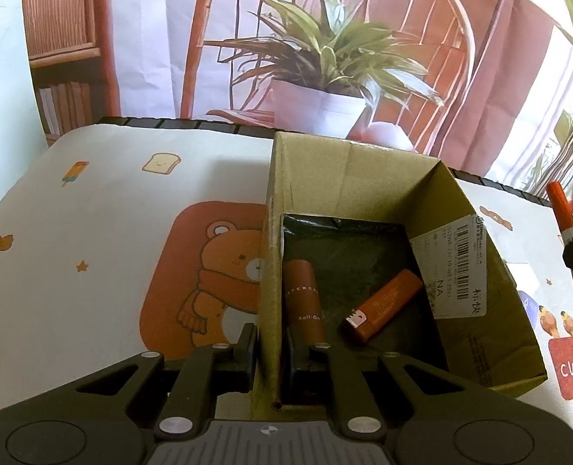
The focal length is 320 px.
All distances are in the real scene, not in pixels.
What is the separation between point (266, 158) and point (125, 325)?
0.268m

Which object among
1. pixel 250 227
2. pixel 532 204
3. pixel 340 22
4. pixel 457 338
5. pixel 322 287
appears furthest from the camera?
pixel 532 204

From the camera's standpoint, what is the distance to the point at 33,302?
0.677 feet

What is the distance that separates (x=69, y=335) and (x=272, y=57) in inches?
16.51

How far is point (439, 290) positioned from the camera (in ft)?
0.767

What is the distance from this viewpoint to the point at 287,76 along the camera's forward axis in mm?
429

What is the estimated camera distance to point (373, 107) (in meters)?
0.449

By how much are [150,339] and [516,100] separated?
1.939ft

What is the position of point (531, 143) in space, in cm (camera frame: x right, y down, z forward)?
(44.5, -17.0, 43.7)

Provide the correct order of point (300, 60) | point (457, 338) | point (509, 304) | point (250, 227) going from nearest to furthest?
point (509, 304)
point (457, 338)
point (250, 227)
point (300, 60)

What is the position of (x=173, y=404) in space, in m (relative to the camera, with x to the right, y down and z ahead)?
(-0.025, 0.038, 0.060)

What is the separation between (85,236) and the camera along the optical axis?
268mm

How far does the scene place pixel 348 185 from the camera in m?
0.277

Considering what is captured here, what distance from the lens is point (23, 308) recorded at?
0.655 ft

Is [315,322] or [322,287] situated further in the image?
[322,287]

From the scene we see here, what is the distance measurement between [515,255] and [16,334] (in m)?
0.561

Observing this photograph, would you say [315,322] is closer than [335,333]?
Yes

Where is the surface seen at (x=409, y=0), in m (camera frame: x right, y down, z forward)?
(0.167, -0.313, 0.322)

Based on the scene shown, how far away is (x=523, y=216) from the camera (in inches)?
17.03

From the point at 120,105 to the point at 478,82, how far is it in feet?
1.882

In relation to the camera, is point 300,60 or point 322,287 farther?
point 300,60

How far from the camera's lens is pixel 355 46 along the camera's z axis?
0.385m

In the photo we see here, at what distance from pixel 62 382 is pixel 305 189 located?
252mm
